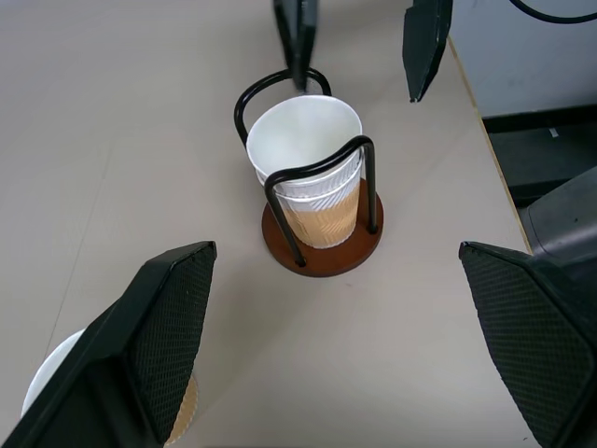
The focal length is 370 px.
How far away from the viewer does point (x=502, y=191) sit?
Around 12.2 inches
How much distance separates the camera from point (x=243, y=393)?
Around 10.4 inches
Depth of point (x=166, y=310) from the viewer?
Around 2.8 inches
